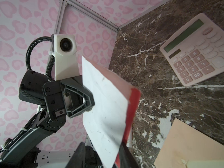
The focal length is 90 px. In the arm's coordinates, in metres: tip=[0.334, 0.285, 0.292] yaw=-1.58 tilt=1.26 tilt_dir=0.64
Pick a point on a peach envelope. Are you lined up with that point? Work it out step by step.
Peach envelope: at (194, 145)
Where the gripper would land if lowered vertically: (111, 137)
Gap right in the image: about -0.032 m (measured in the arm's xy plane; from this camera angle, the point appears right of the landing spot)
Gap up in the image: about -0.032 m
Image right, in the arm's axes = (cos(yaw), sin(yaw)) = (cos(-1.58), sin(-1.58)) = (-0.009, -1.000)
Image up, in the arm's axes = (-sin(yaw), cos(yaw)) = (1.000, -0.009)
Move = gap right * image right + gap up * image up = -0.032 * (-0.009, -1.000) + (-0.032) * (1.000, -0.009) = (-0.032, 0.032) m
Target = tip + move = (0.334, 0.285) + (-0.032, 0.032) = (0.302, 0.317) m
Distance to move = sqrt((-0.032)^2 + 0.032^2) = 0.045 m
Lined up (within 0.02 m)? 0.045 >= 0.02, so no
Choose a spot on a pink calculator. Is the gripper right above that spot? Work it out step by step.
Pink calculator: at (200, 50)
Where the gripper would land if lowered vertically: (111, 137)
Gap right in the image: about 0.047 m
Gap up in the image: about 0.177 m
Image right, in the arm's axes = (cos(yaw), sin(yaw)) = (cos(-1.58), sin(-1.58)) = (-0.009, -1.000)
Image up, in the arm's axes = (-sin(yaw), cos(yaw)) = (1.000, -0.009)
Move = gap right * image right + gap up * image up = 0.047 * (-0.009, -1.000) + 0.177 * (1.000, -0.009) = (0.177, -0.049) m
Target = tip + move = (0.334, 0.285) + (0.177, -0.049) = (0.511, 0.236) m
Distance to move = sqrt(0.177^2 + (-0.049)^2) = 0.184 m
Lined up (within 0.02 m)? 0.184 >= 0.02, so no
